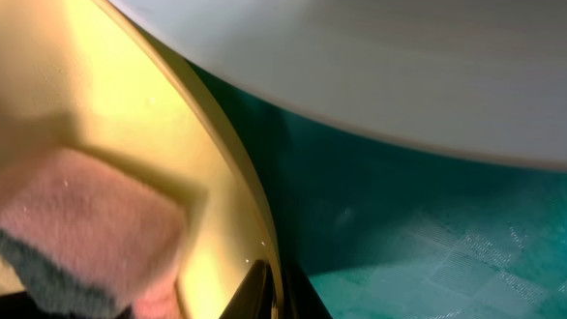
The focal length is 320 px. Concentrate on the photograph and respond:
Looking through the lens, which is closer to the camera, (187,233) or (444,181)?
(444,181)

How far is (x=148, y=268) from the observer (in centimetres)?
9.5

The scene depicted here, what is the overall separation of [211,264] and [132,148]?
0.044 meters

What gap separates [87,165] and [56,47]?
1.38 inches

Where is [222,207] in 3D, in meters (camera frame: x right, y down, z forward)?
(-0.018, 0.014, 0.091)

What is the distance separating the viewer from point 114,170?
0.096m

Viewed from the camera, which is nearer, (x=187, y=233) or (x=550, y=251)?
(x=550, y=251)

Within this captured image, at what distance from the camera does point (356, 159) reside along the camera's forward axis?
7.8 centimetres

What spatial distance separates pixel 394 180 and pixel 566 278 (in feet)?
0.155

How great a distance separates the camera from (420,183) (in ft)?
0.250

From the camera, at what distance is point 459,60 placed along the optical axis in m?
0.063

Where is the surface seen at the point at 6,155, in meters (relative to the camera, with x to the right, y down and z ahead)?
(-0.099, -0.002, 0.109)

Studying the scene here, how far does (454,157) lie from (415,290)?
1.65 inches

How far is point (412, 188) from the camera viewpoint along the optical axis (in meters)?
0.077

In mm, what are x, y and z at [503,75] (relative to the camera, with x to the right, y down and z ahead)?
(43, -16, 62)

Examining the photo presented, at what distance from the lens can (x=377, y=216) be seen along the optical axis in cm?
8.3

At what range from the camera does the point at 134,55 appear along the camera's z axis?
78mm

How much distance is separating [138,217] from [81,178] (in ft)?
0.073

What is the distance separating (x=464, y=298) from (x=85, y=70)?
4.77 inches

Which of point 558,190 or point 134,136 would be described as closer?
point 558,190

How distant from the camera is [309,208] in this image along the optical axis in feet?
0.287
